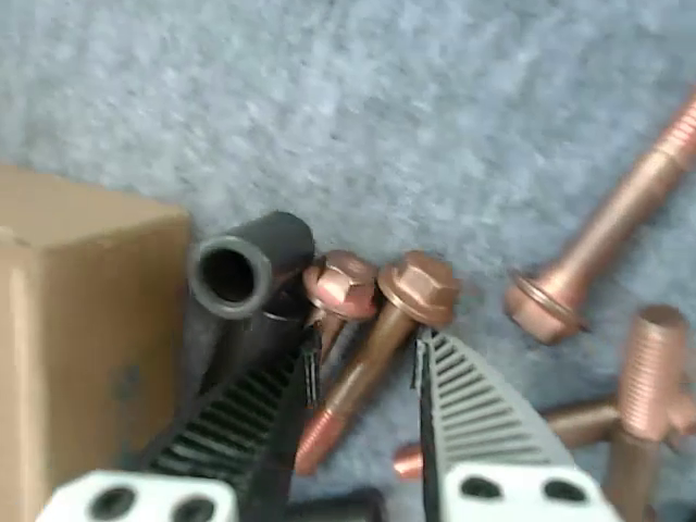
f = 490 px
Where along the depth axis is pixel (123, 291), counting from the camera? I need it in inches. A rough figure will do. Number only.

4

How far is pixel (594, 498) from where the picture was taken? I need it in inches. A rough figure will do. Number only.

3

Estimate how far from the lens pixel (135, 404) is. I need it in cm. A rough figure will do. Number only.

12

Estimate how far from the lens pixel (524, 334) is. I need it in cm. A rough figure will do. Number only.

12

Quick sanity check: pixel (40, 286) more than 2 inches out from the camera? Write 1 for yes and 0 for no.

1

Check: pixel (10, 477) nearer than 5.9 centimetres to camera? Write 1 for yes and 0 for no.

0

